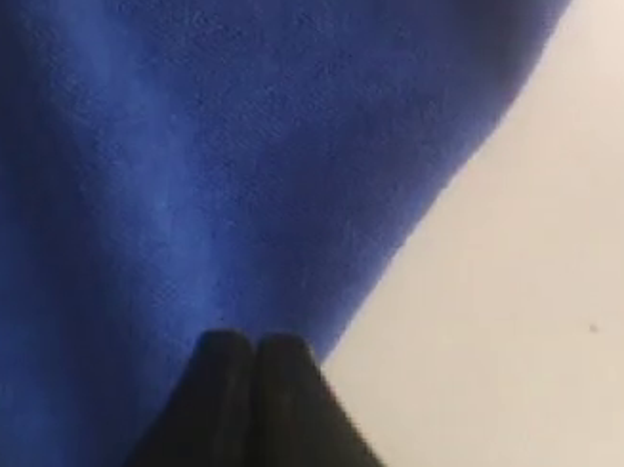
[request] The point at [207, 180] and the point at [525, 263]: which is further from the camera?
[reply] Of the point at [207, 180] and the point at [525, 263], the one with the larger depth is the point at [525, 263].
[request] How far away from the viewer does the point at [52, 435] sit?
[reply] Seen from the camera, the point at [52, 435] lies at a depth of 0.201 metres.
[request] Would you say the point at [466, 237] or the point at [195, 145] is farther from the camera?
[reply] Depth comparison of the point at [466, 237] and the point at [195, 145]: the farther is the point at [466, 237].
